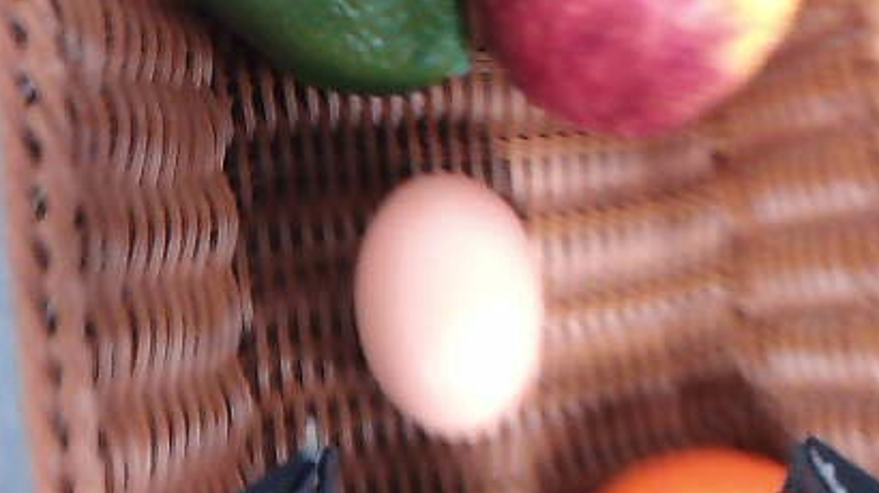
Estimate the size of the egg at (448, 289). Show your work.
Actual size ≈ 5.9 cm
Edges: (448, 174), (448, 436)
Apparent size = 436 − 174 = 262 px
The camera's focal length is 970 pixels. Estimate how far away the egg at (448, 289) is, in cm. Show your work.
Distance from the camera = focal length × actual size ÷ apparent size = 970 × 5.9 ÷ 262 = 21.8 cm
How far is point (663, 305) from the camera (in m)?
0.264
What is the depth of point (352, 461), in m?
0.243
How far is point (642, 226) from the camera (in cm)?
26.4
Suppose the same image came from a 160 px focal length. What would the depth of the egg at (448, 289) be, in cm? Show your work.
Distance from the camera = focal length × actual size ÷ apparent size = 160 × 5.9 ÷ 262 = 3.6 cm
